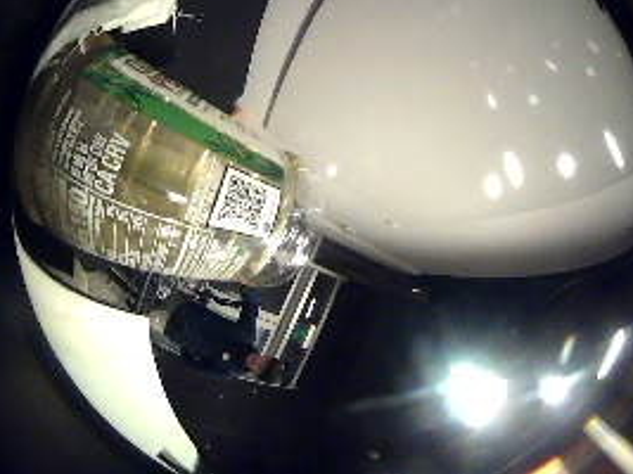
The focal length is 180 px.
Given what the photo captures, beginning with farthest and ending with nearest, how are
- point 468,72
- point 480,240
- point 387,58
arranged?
point 480,240
point 387,58
point 468,72

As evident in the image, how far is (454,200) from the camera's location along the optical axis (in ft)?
2.503

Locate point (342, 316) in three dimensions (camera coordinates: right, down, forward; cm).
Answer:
(53.9, 177.4, 399.3)

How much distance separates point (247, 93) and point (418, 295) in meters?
3.839

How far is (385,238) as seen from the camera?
5.610 ft

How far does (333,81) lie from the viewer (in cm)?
48.0

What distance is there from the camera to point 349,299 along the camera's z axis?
406.8 cm

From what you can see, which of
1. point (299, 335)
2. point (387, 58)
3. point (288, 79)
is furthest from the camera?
point (299, 335)

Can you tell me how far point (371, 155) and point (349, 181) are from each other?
30.0 cm

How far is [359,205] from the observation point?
50.75 inches

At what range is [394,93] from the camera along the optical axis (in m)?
0.424

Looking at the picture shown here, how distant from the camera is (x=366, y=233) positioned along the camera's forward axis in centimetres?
183.0

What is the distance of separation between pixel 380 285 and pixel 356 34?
3.483 metres

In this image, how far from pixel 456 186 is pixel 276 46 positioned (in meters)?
0.961

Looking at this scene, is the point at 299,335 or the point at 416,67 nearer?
the point at 416,67

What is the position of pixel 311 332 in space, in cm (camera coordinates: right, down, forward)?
(-9.5, 157.1, 290.8)

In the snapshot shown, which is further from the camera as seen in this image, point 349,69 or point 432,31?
point 349,69

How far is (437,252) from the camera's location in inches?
60.16

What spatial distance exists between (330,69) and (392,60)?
0.218 metres

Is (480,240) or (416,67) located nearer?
(416,67)

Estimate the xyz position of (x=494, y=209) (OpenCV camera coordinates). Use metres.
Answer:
(0.887, -0.071, 0.660)

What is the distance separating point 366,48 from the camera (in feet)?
1.067

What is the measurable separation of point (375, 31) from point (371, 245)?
2.074m
